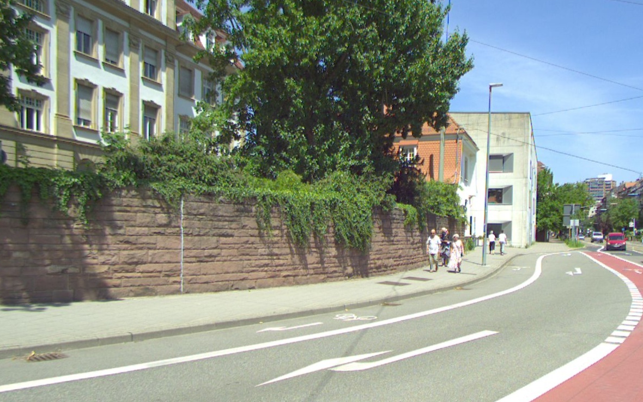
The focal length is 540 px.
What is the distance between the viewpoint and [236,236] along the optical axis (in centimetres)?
1346

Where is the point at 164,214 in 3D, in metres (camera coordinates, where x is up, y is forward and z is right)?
(-0.30, 12.14, -3.50)

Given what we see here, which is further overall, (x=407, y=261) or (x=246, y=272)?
(x=407, y=261)

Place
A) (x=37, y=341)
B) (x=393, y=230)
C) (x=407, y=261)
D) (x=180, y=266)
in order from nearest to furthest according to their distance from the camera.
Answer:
(x=37, y=341) < (x=180, y=266) < (x=393, y=230) < (x=407, y=261)

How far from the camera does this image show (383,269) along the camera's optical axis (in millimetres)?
19026

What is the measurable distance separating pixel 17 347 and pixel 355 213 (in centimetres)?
1098

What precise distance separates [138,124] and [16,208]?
29.5 meters

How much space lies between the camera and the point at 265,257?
1409cm

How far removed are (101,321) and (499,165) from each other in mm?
53526

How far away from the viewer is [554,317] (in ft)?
33.6

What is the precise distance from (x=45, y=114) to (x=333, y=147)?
18.7 metres

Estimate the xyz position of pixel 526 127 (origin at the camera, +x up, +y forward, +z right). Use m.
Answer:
(7.34, 56.34, 21.23)

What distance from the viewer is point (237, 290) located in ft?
43.0

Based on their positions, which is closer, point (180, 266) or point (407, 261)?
point (180, 266)

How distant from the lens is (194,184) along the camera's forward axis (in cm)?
1273

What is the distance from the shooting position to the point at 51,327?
27.1ft

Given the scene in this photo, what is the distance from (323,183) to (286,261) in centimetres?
501

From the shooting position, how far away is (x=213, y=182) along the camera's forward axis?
1339 centimetres

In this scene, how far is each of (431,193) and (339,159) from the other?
22.4ft

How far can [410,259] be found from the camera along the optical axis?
21627 millimetres

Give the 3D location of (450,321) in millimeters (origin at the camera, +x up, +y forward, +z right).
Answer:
(-2123, 9783, 2391)

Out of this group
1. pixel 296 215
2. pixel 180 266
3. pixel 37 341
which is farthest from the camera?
pixel 296 215

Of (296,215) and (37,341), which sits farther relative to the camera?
(296,215)
